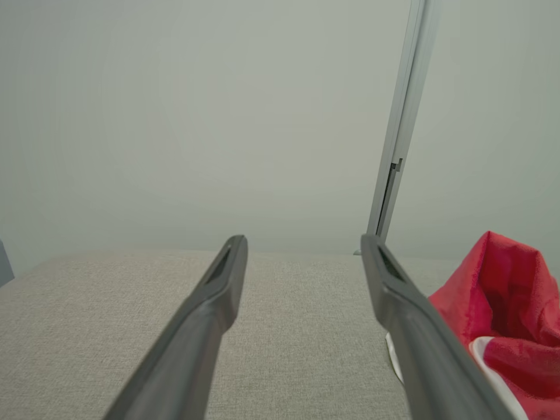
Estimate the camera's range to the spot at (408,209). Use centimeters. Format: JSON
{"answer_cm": 76.7}
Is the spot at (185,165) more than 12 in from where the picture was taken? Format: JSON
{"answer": true}
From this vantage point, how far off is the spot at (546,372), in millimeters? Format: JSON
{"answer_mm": 191}
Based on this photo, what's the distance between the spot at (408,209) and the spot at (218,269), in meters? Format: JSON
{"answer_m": 0.770}
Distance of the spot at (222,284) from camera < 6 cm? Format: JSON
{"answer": false}
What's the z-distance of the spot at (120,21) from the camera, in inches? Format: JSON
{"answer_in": 22.9}
